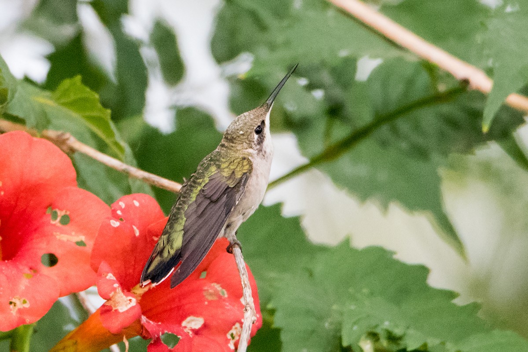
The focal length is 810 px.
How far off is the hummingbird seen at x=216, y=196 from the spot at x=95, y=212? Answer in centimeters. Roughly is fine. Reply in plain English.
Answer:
Close to 4 centimeters.
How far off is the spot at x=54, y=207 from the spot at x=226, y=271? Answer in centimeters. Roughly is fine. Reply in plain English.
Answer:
Close to 6 centimeters.
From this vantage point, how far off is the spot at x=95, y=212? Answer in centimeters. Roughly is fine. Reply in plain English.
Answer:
Approximately 26 centimeters.
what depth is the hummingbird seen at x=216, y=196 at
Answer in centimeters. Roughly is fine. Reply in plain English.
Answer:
Roughly 26 centimeters from the viewpoint.
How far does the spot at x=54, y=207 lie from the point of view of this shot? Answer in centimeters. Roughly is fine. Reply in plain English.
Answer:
Approximately 26 centimeters.
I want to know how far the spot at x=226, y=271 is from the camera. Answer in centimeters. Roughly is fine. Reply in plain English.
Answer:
That's 26 centimeters.
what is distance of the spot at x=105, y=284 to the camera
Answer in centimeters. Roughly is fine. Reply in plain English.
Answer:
Approximately 23 centimeters.
